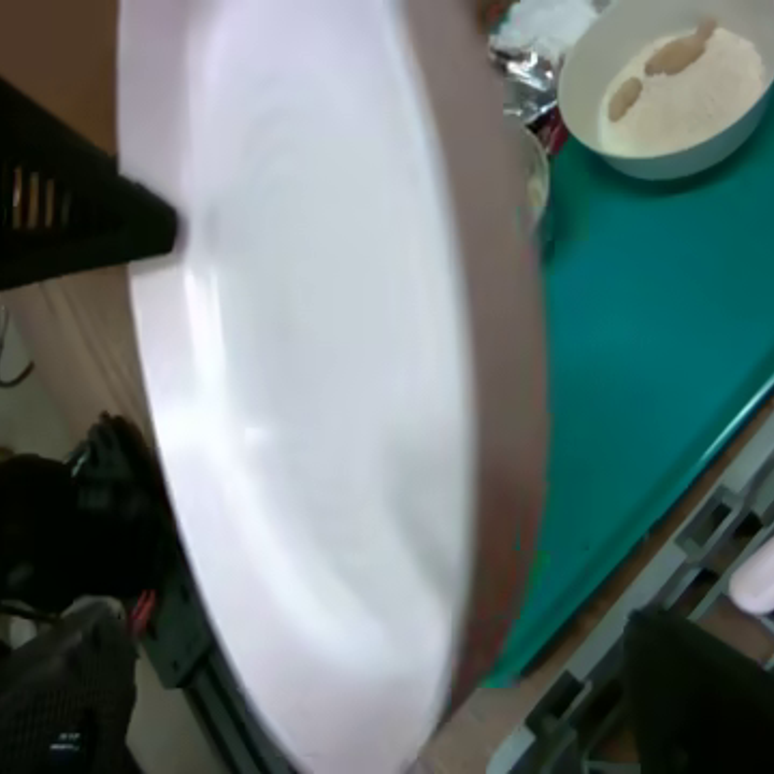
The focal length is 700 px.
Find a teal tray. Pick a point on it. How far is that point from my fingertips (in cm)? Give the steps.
Where the fingertips would meet: pixel (374, 639), depth: about 9.5 cm
Teal tray: pixel (706, 267), depth: about 39.0 cm
Ahead = object depth - fingertip depth = 39.0 - 9.5 = 29.5 cm
Right of the fingertips: about 18.6 cm
Down from the fingertips: about -10.0 cm
Total distance = sqrt(ahead^2 + right^2 + down^2) = sqrt(29.5^2 + 18.6^2 + (-10.0)^2) = 36.3 cm
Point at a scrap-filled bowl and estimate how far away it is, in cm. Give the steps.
Pixel: (663, 125)
Edges: (560, 90), (768, 90)
Span in pixels = 768 - 560 = 208 px
Physical span: about 11.3 cm
Depth = focal length * physical span / span in pixels = 700 * 11.3 / 208 = 38.0 cm
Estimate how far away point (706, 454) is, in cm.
35.4
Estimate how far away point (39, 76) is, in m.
0.803
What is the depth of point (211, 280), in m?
0.218
